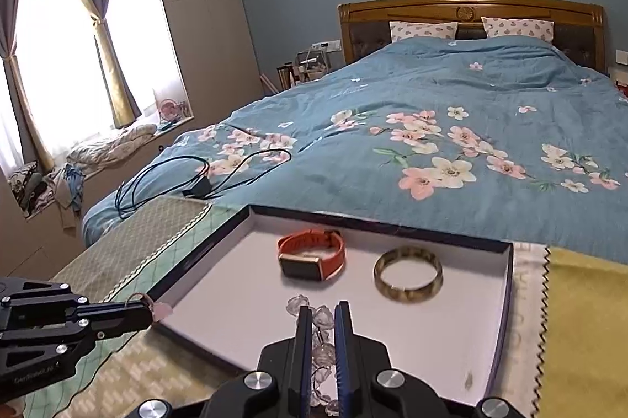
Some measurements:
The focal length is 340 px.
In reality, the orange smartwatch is 6.2 centimeters wide.
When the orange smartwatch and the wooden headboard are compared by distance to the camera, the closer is the orange smartwatch.
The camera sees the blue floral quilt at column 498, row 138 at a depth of 71.9 centimeters.
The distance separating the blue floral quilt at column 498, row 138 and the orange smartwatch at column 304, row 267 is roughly 65.8 centimeters.
